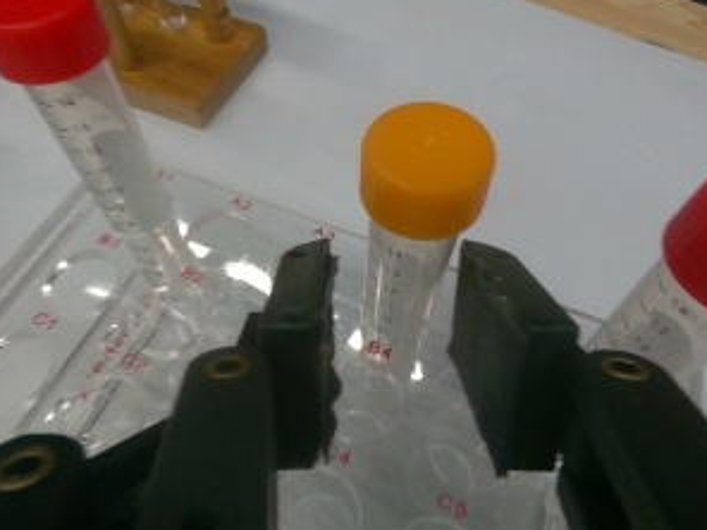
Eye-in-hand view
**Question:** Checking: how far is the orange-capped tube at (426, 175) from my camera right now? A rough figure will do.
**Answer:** approx. 3 in

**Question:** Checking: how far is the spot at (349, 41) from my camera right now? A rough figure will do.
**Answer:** approx. 11 in

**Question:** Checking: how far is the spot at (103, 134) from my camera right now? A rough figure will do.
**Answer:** approx. 4 in

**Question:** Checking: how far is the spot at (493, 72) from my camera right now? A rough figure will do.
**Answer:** approx. 11 in

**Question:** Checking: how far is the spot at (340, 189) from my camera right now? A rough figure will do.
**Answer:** approx. 9 in

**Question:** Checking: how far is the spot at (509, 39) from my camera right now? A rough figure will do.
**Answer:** approx. 12 in

